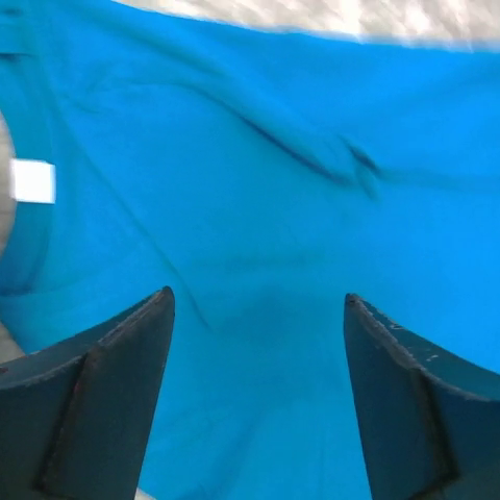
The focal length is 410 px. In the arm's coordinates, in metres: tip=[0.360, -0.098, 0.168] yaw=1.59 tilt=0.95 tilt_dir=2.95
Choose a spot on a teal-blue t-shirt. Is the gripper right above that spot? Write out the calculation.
Teal-blue t-shirt: at (269, 174)
Going straight down, the gripper lands at: (208, 284)
Error right in the image: about 0.044 m
Error up in the image: about 0.082 m
Image right, in the arm's axes = (cos(yaw), sin(yaw)) = (cos(1.59), sin(1.59)) = (-0.019, 1.000)
Image up, in the arm's axes = (-sin(yaw), cos(yaw)) = (-1.000, -0.019)
Move = error right * image right + error up * image up = 0.044 * (-0.019, 1.000) + 0.082 * (-1.000, -0.019) = (-0.083, 0.042) m
Goal = tip + move = (0.360, -0.098) + (-0.083, 0.042) = (0.277, -0.056) m
Distance to move = sqrt((-0.083)^2 + 0.042^2) = 0.093 m
Lined up (within 0.02 m)? 0.093 >= 0.02, so no
